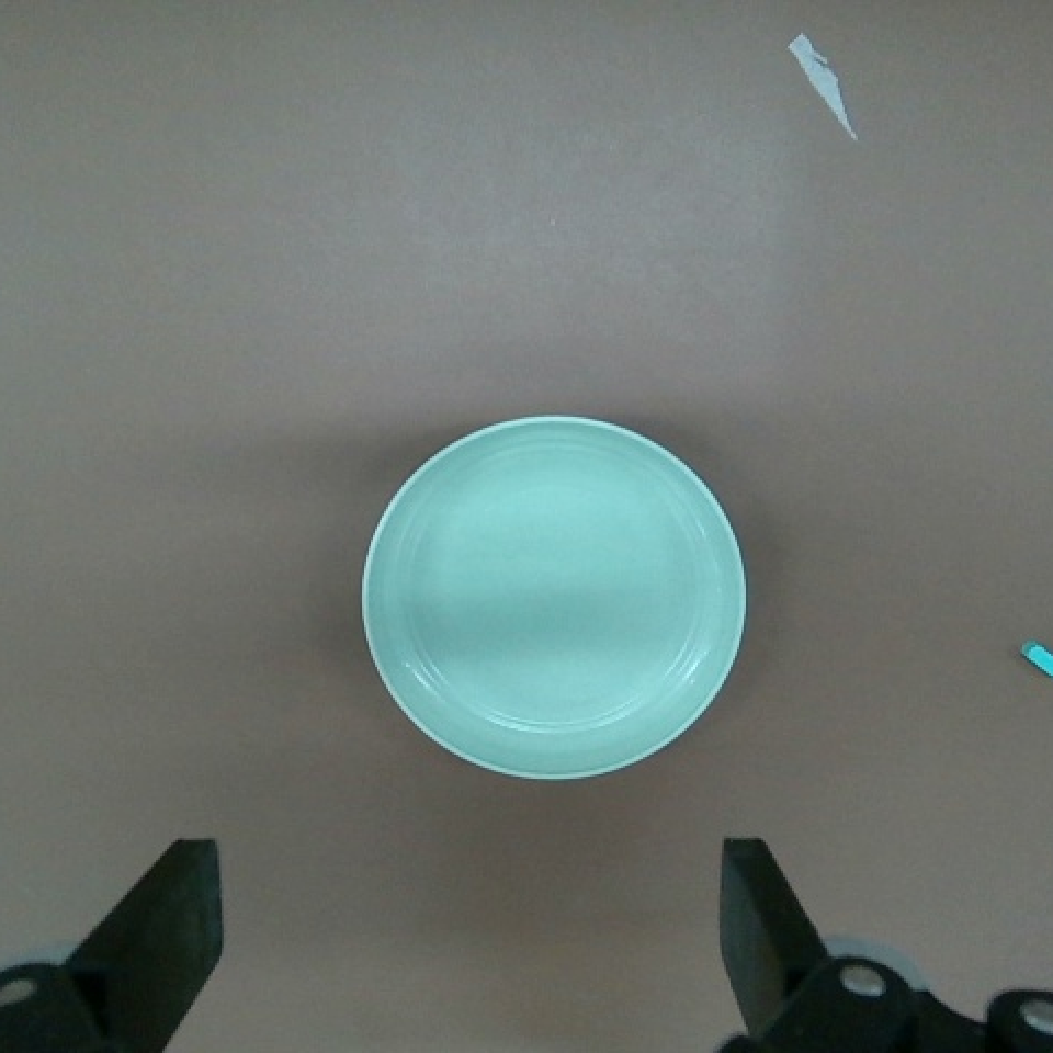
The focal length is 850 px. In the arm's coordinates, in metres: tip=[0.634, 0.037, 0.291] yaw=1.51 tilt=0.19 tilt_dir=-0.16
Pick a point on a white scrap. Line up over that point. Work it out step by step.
White scrap: pixel (825, 77)
Where the gripper would land: (516, 500)
Error right in the image ≈ 0.151 m
Error up in the image ≈ 0.202 m
Image right, in the arm's axes = (cos(yaw), sin(yaw)) = (cos(1.51), sin(1.51)) = (0.061, 0.998)
Image up, in the arm's axes = (-sin(yaw), cos(yaw)) = (-0.998, 0.061)
Move = error right * image right + error up * image up = 0.151 * (0.061, 0.998) + 0.202 * (-0.998, 0.061) = (-0.192, 0.163) m
Target = tip + move = (0.634, 0.037) + (-0.192, 0.163) = (0.442, 0.200) m
Distance to move = sqrt((-0.192)^2 + 0.163^2) = 0.252 m
Lined up to begin with (within 0.02 m)? 0.252 >= 0.02, so no
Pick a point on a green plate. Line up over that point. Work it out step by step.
Green plate: pixel (556, 597)
Where the gripper would land: (516, 500)
Error right in the image ≈ 0.020 m
Error up in the image ≈ -0.054 m
Image right, in the arm's axes = (cos(yaw), sin(yaw)) = (cos(1.51), sin(1.51)) = (0.061, 0.998)
Image up, in the arm's axes = (-sin(yaw), cos(yaw)) = (-0.998, 0.061)
Move = error right * image right + error up * image up = 0.020 * (0.061, 0.998) + (-0.054) * (-0.998, 0.061) = (0.055, 0.017) m
Target = tip + move = (0.634, 0.037) + (0.055, 0.017) = (0.689, 0.054) m
Distance to move = sqrt(0.055^2 + 0.017^2) = 0.058 m
Lined up to begin with (within 0.02 m)? 0.058 >= 0.02, so no
